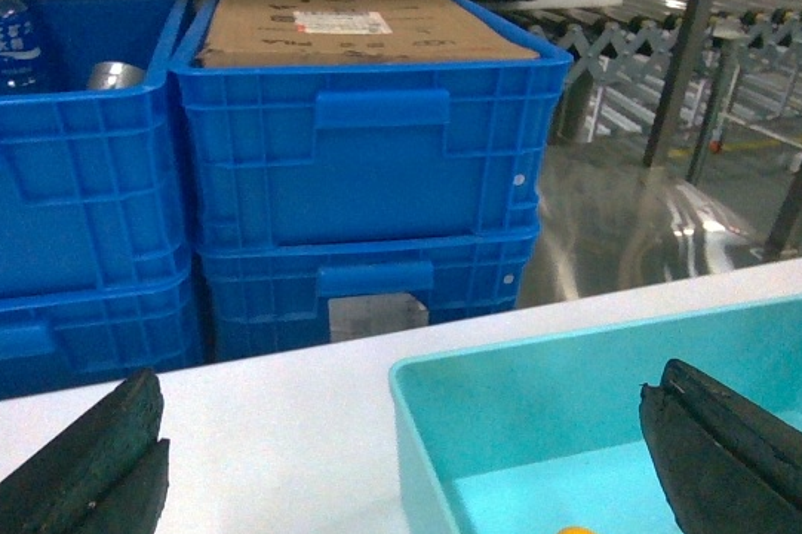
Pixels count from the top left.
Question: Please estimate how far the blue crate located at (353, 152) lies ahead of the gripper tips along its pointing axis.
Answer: Approx. 15.2 inches

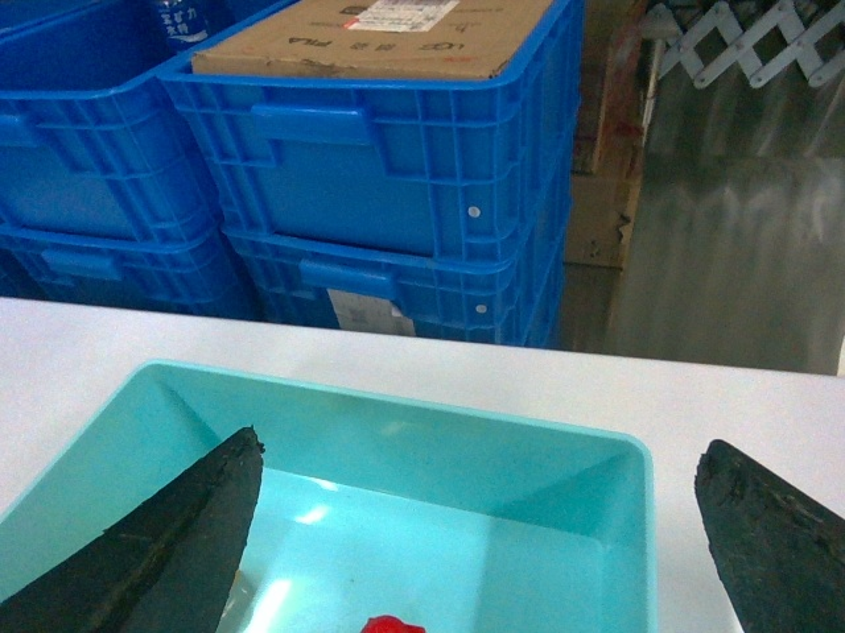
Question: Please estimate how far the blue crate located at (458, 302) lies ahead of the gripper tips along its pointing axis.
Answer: Approx. 14.9 inches

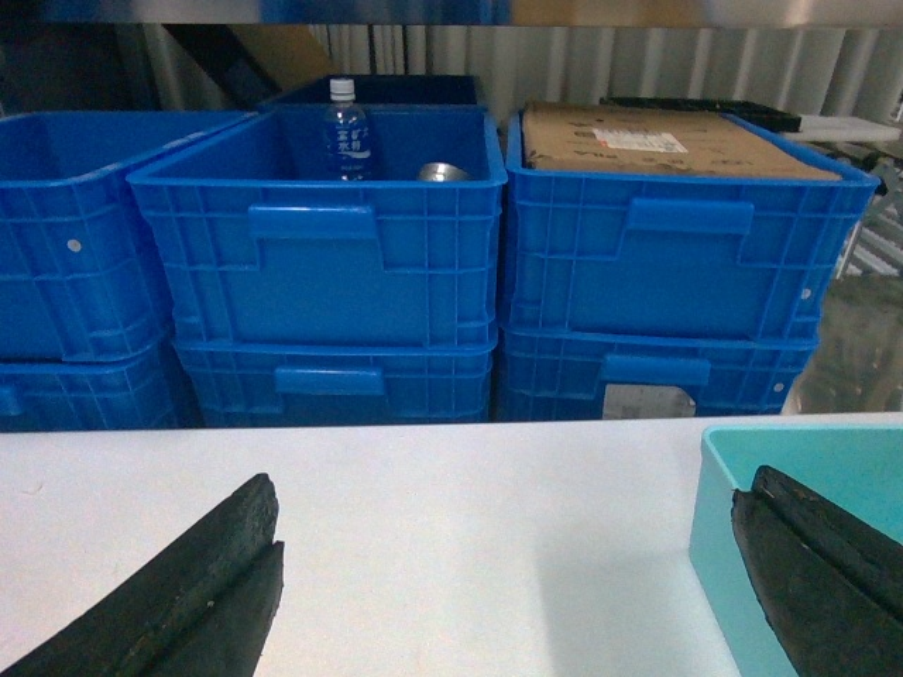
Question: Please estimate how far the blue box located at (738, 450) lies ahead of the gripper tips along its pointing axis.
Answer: Approx. 8.2 inches

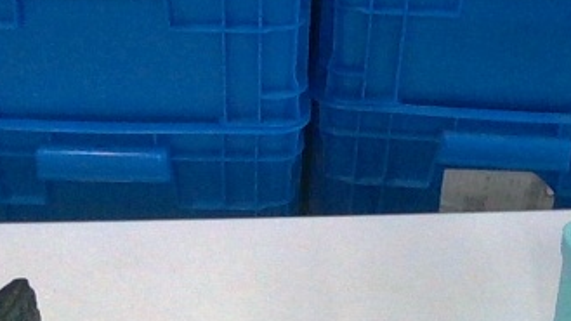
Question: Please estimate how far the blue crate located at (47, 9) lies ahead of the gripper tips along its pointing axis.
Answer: Approx. 15.6 inches

